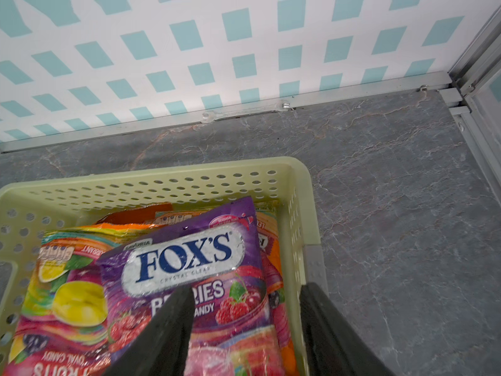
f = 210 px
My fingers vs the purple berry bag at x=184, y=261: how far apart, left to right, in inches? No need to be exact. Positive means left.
2
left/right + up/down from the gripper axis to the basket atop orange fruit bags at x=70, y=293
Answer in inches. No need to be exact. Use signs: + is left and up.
[6, -3]
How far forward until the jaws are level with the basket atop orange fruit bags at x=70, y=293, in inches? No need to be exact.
2
